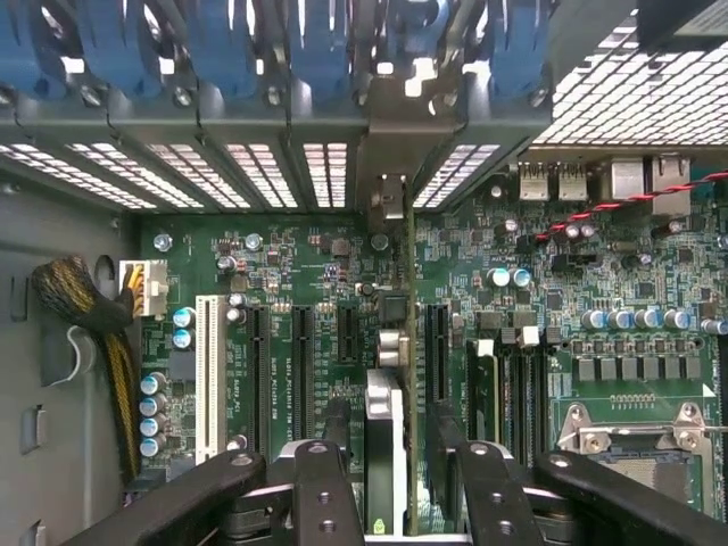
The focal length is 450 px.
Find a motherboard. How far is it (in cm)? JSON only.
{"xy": [572, 341], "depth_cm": 21.3}
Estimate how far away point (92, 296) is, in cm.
14.2
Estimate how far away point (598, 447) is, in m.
0.205
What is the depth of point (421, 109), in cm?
10.3
